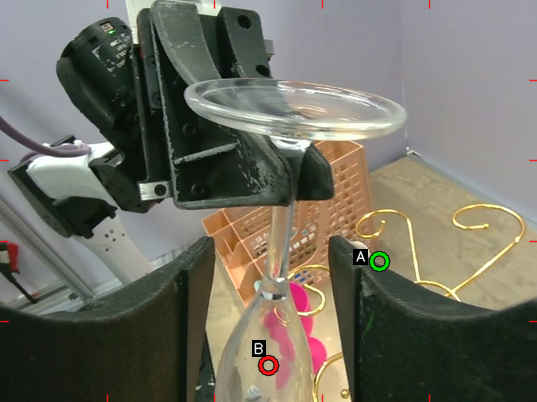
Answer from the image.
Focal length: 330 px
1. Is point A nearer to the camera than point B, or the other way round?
point B
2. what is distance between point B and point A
approximately 629 millimeters
